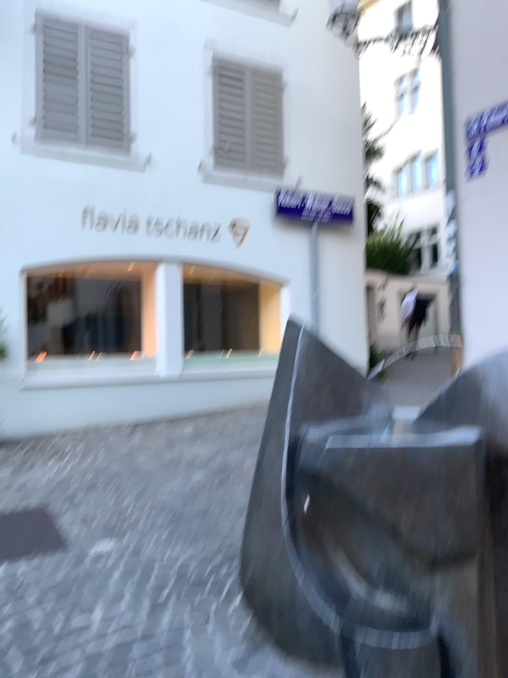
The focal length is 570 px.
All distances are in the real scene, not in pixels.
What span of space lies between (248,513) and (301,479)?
24 cm

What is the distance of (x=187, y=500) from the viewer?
3.63 metres

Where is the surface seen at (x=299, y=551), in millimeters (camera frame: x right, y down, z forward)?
(152, 724, 1872)

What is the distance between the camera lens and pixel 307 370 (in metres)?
2.12

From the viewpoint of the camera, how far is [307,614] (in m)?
1.90

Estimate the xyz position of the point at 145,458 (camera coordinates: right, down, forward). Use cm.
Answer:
(-83, 97, 436)

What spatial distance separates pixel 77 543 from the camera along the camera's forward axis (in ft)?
10.4

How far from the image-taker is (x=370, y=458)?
1.82 meters

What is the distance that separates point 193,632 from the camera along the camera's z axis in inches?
87.4

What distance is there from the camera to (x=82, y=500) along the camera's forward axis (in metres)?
3.73

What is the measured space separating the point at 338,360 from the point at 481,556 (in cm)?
85

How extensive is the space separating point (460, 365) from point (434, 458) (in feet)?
1.19

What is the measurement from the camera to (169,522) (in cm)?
337

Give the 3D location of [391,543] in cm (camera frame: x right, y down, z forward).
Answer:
(40, 61, 162)

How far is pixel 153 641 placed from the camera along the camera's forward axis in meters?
2.21

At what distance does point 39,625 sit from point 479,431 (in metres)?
1.92

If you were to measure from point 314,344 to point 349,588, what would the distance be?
0.87 metres

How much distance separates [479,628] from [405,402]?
764 millimetres
